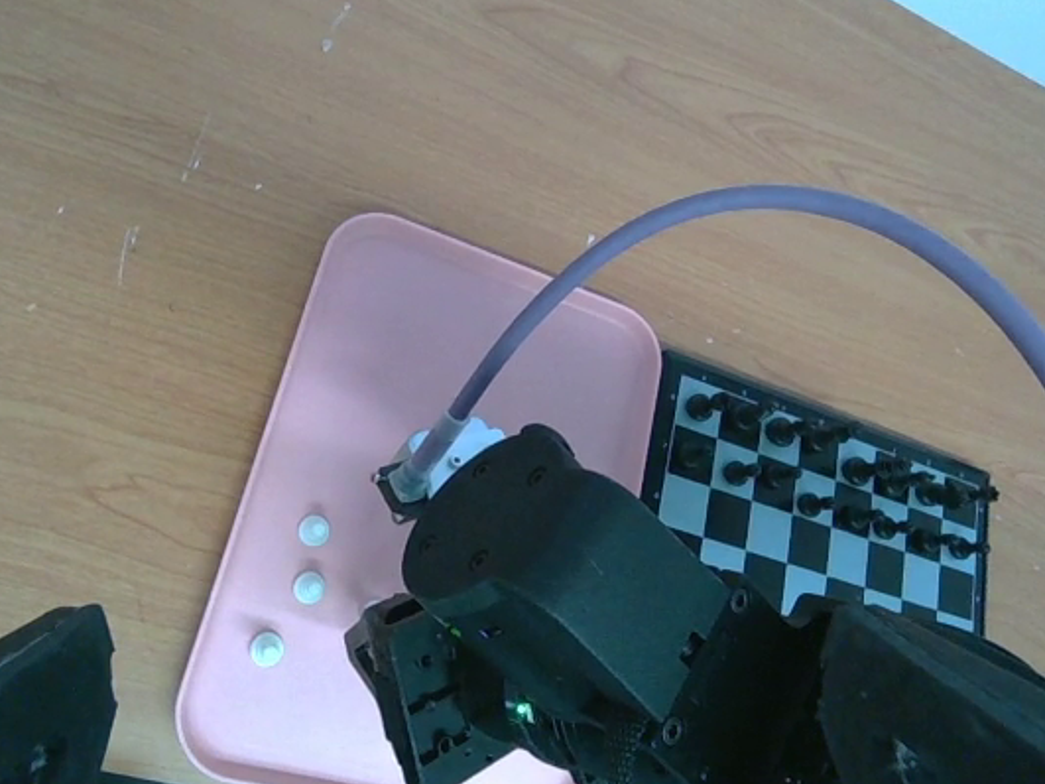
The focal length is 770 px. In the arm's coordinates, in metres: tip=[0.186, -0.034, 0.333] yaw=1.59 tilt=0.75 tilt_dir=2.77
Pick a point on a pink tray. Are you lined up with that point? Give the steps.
Pink tray: pixel (406, 308)
Going straight down, the gripper lands at: (262, 592)
Gap right in the image ≈ 0.072 m
Gap up in the image ≈ 0.159 m
Image right, in the arm's axes = (cos(yaw), sin(yaw)) = (cos(1.59), sin(1.59)) = (-0.019, 1.000)
Image up, in the arm's axes = (-sin(yaw), cos(yaw)) = (-1.000, -0.019)
Move = gap right × image right + gap up × image up = 0.072 × (-0.019, 1.000) + 0.159 × (-1.000, -0.019) = (-0.160, 0.069) m
Target = tip + move = (0.186, -0.034) + (-0.160, 0.069) = (0.026, 0.035) m
Length of the move = √((-0.160)² + 0.069²) = 0.174 m
Lined up (within 0.02 m)? 0.174 ≥ 0.02, so no
